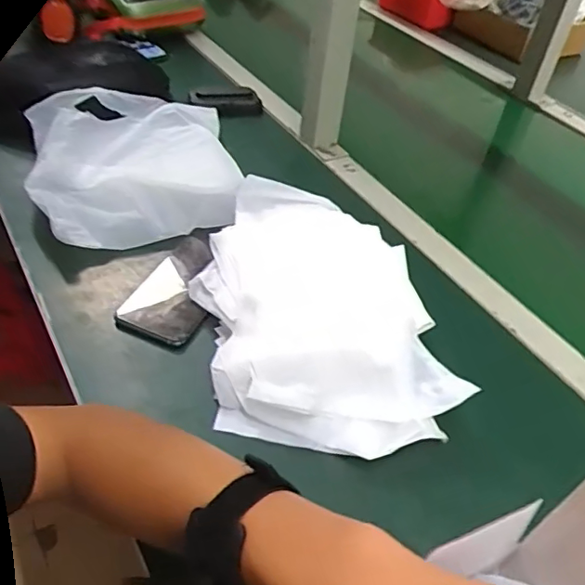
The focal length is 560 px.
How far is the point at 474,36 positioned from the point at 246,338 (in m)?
1.07

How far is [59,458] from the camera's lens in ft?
1.08

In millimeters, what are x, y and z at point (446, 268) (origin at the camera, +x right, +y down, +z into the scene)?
(179, -28, 657)

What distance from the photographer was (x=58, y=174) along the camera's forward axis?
0.65 m

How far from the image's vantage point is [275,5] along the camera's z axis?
1768 mm

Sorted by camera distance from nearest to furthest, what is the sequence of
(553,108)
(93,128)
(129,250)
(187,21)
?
(129,250)
(93,128)
(553,108)
(187,21)

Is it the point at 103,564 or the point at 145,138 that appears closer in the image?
the point at 145,138

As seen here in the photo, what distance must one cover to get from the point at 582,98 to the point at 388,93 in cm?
44.7

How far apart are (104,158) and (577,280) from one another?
762 millimetres

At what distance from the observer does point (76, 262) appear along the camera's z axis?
59.5 cm

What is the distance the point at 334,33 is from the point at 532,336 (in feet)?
1.37

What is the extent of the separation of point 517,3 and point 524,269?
1.831 ft

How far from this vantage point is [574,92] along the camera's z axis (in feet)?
3.79

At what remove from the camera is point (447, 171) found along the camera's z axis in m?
1.41

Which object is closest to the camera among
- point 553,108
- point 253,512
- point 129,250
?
point 253,512

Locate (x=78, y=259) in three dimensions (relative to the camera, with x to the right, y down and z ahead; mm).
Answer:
(-226, -35, 595)

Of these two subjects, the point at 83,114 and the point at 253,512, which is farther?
the point at 83,114

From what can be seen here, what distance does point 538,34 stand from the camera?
37.36 inches

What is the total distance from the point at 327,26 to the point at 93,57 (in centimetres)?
38.3

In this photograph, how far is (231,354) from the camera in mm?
487

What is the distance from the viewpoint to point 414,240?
26.94 inches

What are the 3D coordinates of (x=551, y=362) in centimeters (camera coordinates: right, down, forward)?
(25.7, 7.0, 55.9)
